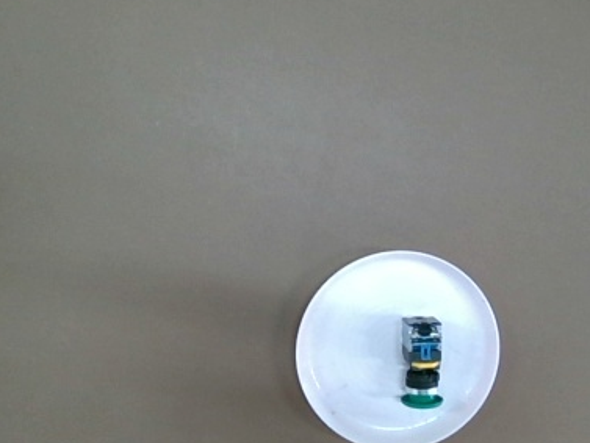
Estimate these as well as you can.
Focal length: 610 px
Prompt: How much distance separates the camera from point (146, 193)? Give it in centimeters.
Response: 54.4

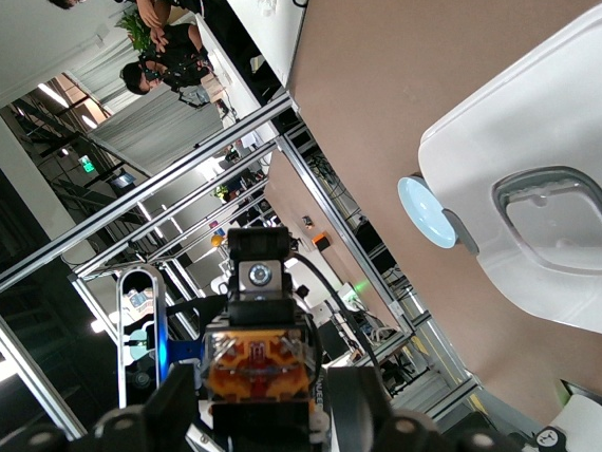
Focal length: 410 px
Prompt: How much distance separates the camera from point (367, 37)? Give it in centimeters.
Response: 73.0

